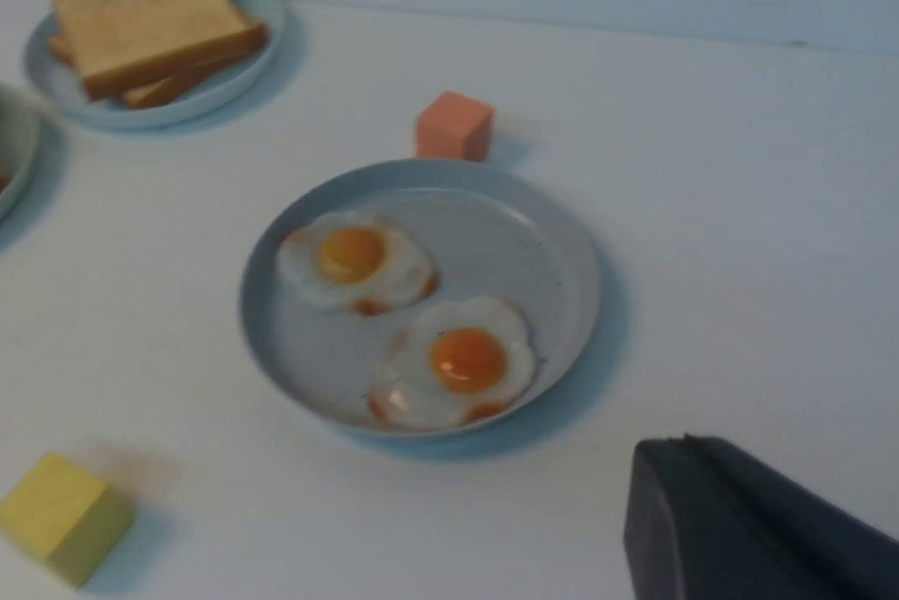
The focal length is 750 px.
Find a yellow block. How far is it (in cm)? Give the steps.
Position in the image: (62, 515)
Endpoints: (20, 482), (109, 551)
Size in pixels = sqrt((109 - 20)^2 + (551 - 482)^2) = 113 px
Actual size: about 4.6 cm
Depth = focal length * actual size / size in pixels = 750 * 4.6 / 113 = 30.5 cm
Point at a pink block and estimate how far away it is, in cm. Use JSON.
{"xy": [454, 123], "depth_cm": 44.7}
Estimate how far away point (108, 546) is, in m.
0.322
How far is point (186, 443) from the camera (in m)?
0.360
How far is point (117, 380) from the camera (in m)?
0.386
